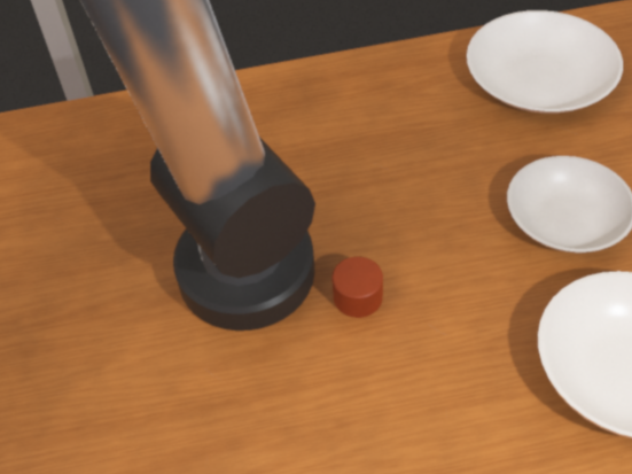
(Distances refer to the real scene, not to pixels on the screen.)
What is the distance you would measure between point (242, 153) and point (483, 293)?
0.882ft

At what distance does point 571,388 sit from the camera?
0.706 metres

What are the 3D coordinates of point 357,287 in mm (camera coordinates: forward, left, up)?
(747, -35, -42)

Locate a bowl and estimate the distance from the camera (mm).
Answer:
(544, 61), 947 mm

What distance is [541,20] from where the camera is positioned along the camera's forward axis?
0.960 metres

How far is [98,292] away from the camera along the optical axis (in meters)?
0.797

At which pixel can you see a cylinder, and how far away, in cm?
[358, 287], 74.7 cm

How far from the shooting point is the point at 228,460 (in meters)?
0.693

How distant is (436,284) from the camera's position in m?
0.785

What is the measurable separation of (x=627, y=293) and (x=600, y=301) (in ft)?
0.076

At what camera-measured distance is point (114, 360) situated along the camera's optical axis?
2.467ft

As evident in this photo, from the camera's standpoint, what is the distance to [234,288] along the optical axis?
74.9 centimetres

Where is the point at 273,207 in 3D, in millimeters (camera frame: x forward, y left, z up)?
(668, 32, 23)

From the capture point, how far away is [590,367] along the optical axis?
724 millimetres
